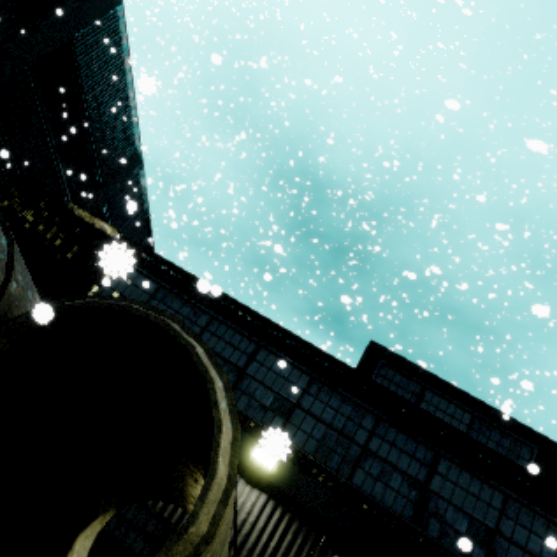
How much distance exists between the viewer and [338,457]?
1119 cm

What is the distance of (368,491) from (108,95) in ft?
52.3

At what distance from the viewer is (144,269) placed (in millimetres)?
12784

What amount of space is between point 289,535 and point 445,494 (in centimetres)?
294

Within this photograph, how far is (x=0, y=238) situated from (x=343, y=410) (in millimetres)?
8588

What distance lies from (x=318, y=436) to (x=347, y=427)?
584mm

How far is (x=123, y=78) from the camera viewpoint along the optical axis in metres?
20.1

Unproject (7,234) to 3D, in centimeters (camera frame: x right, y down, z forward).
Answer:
(-225, -37, 443)

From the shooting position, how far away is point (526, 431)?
15.0m

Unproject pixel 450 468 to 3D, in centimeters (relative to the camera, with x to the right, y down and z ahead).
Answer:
(306, 336, 1133)

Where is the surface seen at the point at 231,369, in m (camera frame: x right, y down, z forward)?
(-1.04, 1.79, 11.87)

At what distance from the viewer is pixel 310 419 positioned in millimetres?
11514

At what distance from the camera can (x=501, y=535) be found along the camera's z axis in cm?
1082

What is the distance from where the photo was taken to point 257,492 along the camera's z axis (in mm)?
10537

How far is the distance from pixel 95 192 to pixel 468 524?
17.3 metres

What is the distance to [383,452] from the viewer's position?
11.3m

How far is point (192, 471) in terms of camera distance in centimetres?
646

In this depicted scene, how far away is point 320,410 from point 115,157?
15.1 metres
